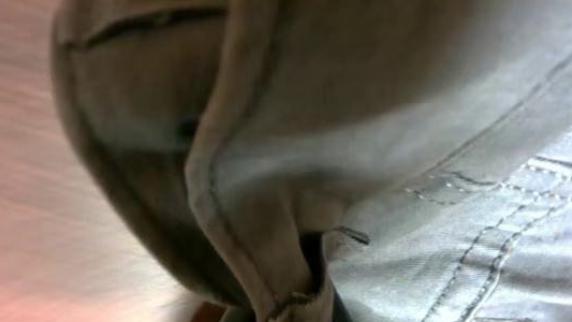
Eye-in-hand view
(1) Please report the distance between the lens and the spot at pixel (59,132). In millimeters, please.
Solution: The spot at pixel (59,132) sits about 77 millimeters away.
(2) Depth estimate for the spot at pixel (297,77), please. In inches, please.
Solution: About 3.1 inches from the camera.
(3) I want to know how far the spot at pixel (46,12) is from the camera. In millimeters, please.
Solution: It's roughly 63 millimeters from the lens.
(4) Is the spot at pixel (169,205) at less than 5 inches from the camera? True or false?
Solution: True
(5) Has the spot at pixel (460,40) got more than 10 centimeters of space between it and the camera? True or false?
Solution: False
